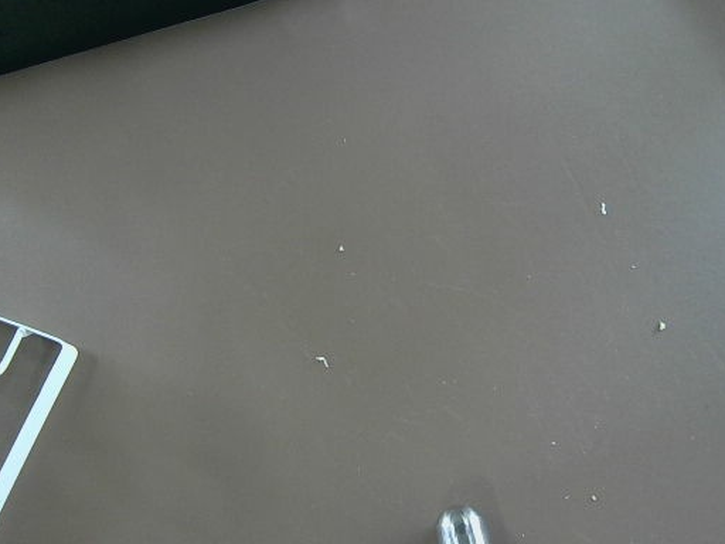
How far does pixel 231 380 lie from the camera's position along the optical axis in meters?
0.339

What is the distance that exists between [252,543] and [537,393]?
158 millimetres

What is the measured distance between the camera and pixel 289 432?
12.95 inches

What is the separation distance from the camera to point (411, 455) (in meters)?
0.322

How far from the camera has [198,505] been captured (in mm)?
319

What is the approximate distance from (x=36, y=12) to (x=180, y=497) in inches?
11.14

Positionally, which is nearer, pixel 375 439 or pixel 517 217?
pixel 375 439

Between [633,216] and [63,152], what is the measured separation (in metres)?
0.328

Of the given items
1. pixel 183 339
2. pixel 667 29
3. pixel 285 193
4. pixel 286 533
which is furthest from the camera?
pixel 667 29

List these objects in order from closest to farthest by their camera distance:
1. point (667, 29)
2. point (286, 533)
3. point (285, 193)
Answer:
point (286, 533) → point (285, 193) → point (667, 29)

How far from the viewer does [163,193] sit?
1.243ft

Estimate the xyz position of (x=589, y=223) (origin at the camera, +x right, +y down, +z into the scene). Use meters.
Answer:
(0.125, -0.027, 0.362)

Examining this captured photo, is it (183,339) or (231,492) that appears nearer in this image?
(231,492)

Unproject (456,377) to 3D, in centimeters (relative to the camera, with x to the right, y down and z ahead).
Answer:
(4.8, 5.4, 33.5)

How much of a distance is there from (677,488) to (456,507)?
0.108 m

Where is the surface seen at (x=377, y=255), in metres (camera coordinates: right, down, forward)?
(0.008, -0.009, 0.360)

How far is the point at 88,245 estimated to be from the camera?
369 mm

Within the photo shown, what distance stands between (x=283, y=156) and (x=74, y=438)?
7.39 inches

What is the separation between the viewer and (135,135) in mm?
393

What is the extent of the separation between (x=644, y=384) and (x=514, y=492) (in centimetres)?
8.7

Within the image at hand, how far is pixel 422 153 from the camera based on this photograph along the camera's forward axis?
1.250ft

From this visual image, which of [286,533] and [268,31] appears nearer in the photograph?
[286,533]

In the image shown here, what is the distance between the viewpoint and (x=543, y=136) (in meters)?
0.381
